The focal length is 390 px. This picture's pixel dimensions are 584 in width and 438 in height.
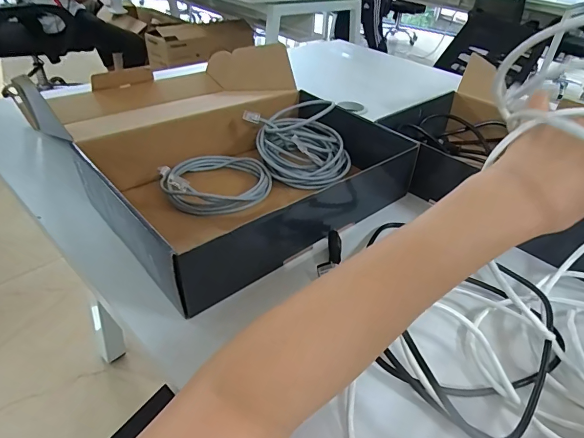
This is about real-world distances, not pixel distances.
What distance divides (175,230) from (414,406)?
0.303 metres

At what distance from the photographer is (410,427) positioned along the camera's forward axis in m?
0.282

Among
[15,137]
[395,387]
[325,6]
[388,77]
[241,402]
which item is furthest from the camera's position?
[325,6]

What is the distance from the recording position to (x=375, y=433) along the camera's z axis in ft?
0.912

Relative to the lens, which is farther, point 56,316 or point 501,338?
point 56,316

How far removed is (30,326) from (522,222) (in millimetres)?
1509

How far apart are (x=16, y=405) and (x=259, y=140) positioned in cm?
107.0

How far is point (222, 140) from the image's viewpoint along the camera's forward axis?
581 mm

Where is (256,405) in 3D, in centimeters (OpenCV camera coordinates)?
(-2.0, 11.0, 23.1)

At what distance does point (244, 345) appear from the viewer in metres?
0.250

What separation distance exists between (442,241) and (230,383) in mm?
154

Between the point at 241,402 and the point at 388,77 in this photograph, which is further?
the point at 388,77

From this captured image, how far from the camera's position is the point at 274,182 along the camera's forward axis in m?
0.521

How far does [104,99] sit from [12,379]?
35.80 inches

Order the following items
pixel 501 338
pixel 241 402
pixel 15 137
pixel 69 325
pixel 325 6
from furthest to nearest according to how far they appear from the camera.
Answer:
pixel 325 6 → pixel 69 325 → pixel 15 137 → pixel 501 338 → pixel 241 402

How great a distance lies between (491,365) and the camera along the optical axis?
304 millimetres

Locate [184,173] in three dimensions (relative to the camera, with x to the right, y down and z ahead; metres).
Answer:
(-0.143, -0.061, 0.540)

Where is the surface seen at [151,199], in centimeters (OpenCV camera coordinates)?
(-16.8, -2.4, 48.8)

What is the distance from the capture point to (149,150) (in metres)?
0.509

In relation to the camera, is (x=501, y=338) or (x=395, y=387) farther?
(x=501, y=338)

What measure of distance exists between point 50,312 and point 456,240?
1460 millimetres

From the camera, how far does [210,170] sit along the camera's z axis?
55.5 cm

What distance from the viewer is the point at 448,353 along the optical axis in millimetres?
330
